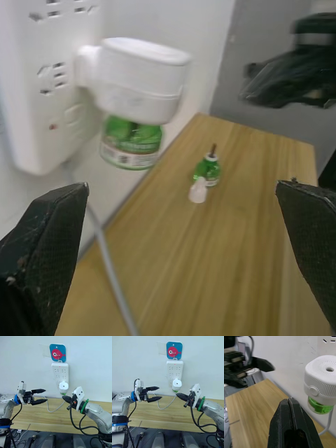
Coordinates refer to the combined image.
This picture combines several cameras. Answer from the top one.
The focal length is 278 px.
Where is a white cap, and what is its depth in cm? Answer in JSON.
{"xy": [197, 191], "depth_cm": 42.7}
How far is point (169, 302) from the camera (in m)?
0.311
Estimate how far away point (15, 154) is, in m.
0.172
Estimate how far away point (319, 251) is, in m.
0.076
